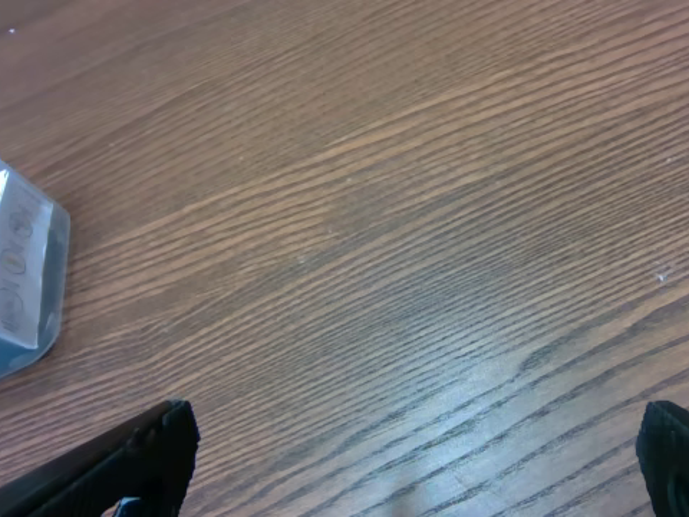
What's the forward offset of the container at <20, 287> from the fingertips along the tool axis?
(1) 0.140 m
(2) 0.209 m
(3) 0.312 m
1
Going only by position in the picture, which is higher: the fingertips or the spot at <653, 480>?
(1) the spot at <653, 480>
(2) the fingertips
2
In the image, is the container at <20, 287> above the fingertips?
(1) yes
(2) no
1
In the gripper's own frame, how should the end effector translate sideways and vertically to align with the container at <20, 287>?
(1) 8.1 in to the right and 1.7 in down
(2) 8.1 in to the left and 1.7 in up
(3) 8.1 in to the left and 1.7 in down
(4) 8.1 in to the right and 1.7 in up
3
